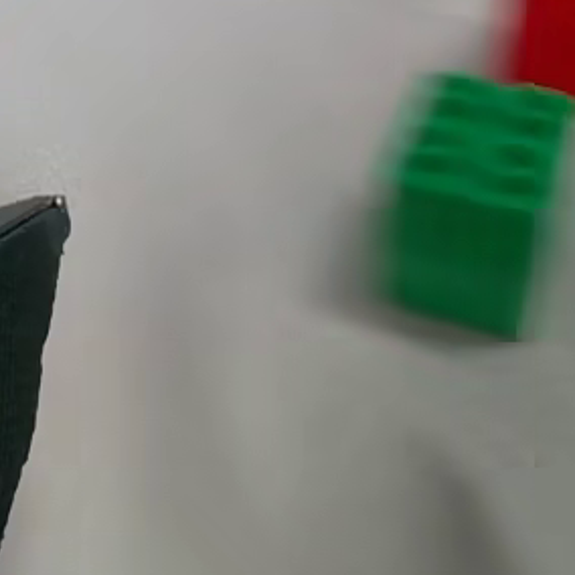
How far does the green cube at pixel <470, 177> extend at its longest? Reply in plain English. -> Along its longest axis, the green cube at pixel <470, 177> measures 4.7 centimeters.
